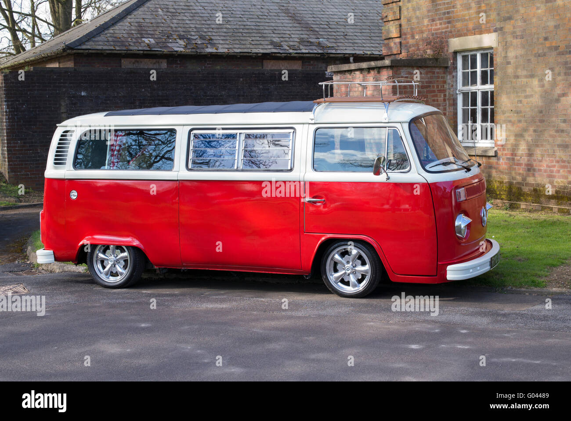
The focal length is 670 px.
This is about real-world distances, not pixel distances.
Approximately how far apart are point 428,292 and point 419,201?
1355 mm

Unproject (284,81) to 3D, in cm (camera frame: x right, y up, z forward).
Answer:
(-2, 420, 2194)

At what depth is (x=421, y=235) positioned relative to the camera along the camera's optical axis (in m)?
7.07

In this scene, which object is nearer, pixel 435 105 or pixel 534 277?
pixel 534 277

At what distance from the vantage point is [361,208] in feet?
23.9

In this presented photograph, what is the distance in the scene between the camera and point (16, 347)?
608cm

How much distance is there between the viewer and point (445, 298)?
759 cm

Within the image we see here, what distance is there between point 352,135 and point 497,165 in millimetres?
7434

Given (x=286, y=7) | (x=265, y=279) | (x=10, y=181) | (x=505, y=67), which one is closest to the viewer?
(x=265, y=279)

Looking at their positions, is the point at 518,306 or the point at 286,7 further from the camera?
the point at 286,7

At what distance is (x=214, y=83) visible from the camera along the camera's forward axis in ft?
69.5

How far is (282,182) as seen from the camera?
25.1 feet

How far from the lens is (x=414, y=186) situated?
23.1 feet

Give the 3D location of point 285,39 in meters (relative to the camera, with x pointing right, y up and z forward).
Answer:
(-0.01, 6.27, 24.66)

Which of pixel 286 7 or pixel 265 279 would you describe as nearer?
pixel 265 279

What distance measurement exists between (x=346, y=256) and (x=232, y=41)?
17676mm

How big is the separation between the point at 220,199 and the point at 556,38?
26.1 feet

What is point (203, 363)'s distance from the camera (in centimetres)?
547

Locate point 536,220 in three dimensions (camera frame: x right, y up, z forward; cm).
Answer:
(442, -17, 1180)

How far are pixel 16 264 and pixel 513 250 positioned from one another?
761 centimetres

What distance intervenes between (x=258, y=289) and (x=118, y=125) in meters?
2.69

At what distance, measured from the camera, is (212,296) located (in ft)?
26.2

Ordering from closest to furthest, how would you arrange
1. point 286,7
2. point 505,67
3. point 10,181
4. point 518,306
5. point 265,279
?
point 518,306
point 265,279
point 505,67
point 10,181
point 286,7
